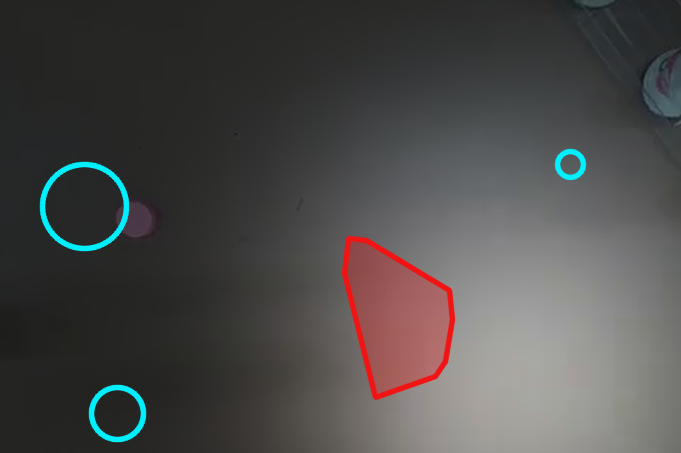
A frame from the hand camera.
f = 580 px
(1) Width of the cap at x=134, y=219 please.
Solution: The cap at x=134, y=219 is roughly 43 mm across.
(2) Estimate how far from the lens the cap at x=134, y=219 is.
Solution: Relative to the camera, the cap at x=134, y=219 sits at a depth of 610 mm.
